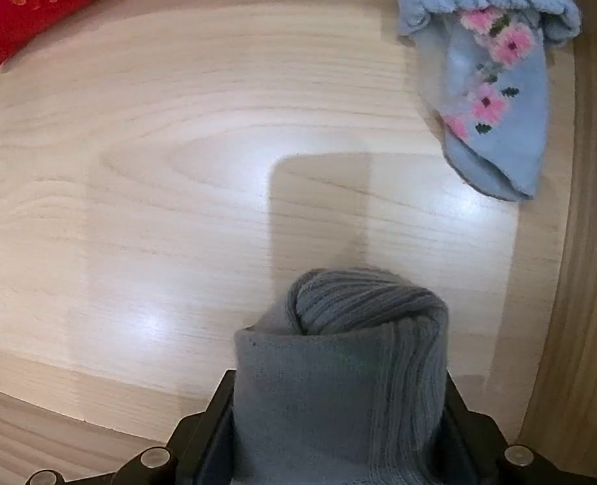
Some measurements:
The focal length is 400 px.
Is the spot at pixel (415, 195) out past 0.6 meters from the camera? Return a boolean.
false
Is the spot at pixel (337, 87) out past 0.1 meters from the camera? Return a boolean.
true
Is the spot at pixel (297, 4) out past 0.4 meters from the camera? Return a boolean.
false
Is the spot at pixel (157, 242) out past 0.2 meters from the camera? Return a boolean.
true
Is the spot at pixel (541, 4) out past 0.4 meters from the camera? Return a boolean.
false
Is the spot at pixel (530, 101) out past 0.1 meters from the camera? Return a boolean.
true
